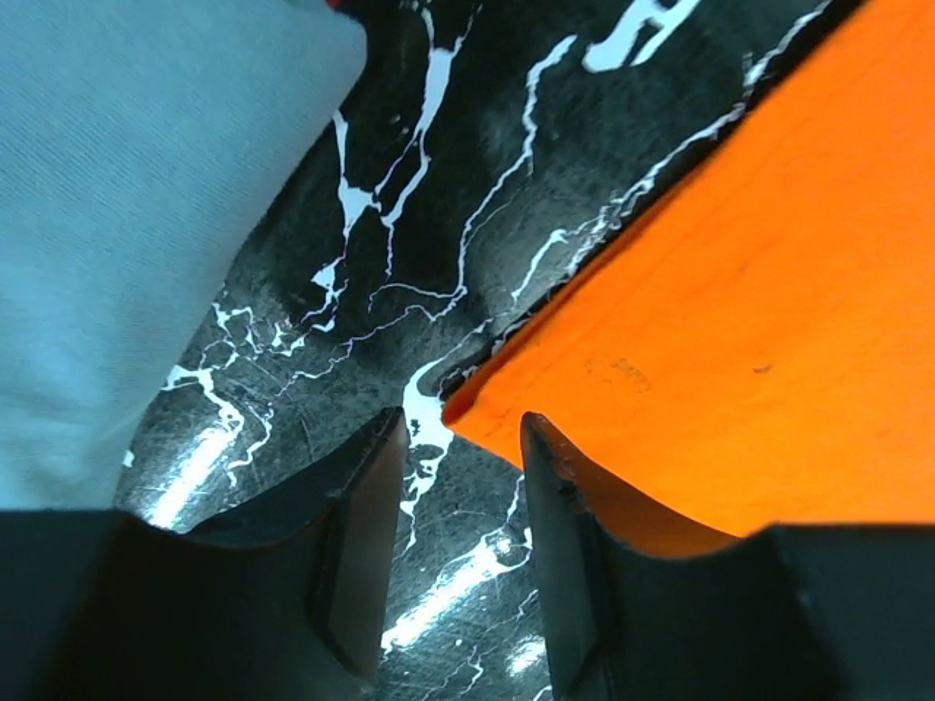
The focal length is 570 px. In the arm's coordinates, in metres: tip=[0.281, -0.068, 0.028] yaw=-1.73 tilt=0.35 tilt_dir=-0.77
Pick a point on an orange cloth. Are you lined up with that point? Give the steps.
Orange cloth: pixel (738, 364)
Where the gripper would land: (448, 382)
Error right in the image ≈ 0.095 m
Error up in the image ≈ -0.003 m
Image right, in the arm's axes = (cos(yaw), sin(yaw)) = (cos(-1.73), sin(-1.73)) = (-0.159, -0.987)
Image up, in the arm's axes = (-sin(yaw), cos(yaw)) = (0.987, -0.159)
Move = error right × image right + error up × image up = 0.095 × (-0.159, -0.987) + (-0.003) × (0.987, -0.159) = (-0.018, -0.093) m
Target = tip + move = (0.281, -0.068) + (-0.018, -0.093) = (0.263, -0.161) m
Length of the move = √((-0.018)² + (-0.093)²) = 0.095 m
Lined up (within 0.02 m)? 0.095 ≥ 0.02, so no
